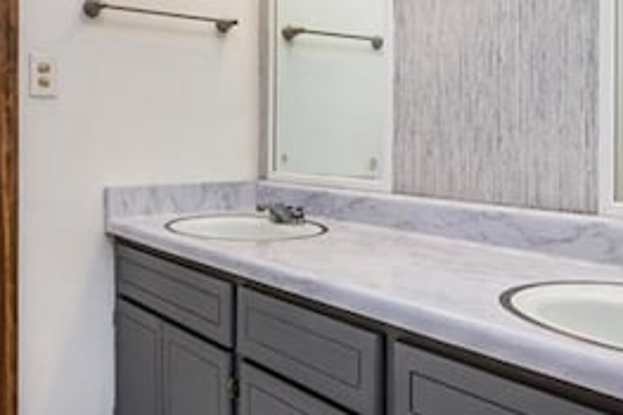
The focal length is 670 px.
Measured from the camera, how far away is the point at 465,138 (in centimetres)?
168

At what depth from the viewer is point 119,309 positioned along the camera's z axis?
80.1 inches

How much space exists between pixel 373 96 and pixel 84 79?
865mm

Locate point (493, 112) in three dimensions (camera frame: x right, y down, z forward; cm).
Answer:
(43, -23, 160)

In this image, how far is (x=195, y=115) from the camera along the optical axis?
2171mm

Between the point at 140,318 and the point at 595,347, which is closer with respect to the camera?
the point at 595,347

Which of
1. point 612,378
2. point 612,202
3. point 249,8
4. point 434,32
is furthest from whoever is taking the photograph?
point 249,8

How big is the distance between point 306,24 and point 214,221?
715mm

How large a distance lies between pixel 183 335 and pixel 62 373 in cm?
53

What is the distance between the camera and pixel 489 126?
162cm

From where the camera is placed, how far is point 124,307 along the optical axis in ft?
6.58

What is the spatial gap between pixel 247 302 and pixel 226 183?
85 cm

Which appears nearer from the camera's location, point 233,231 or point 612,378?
point 612,378

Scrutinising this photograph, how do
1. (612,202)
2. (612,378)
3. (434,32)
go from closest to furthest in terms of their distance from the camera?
(612,378) → (612,202) → (434,32)

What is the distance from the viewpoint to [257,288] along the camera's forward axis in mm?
1453

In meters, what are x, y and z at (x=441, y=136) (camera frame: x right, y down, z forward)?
(0.33, -0.19, 1.74)

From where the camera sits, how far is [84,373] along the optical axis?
2.04 metres

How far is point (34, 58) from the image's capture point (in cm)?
181

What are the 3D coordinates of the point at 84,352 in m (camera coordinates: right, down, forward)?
(-0.69, 0.43, 2.03)

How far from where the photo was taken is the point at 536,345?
925mm

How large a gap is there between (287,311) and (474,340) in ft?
1.51

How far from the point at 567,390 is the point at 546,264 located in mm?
541

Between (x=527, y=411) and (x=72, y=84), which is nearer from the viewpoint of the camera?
(x=527, y=411)
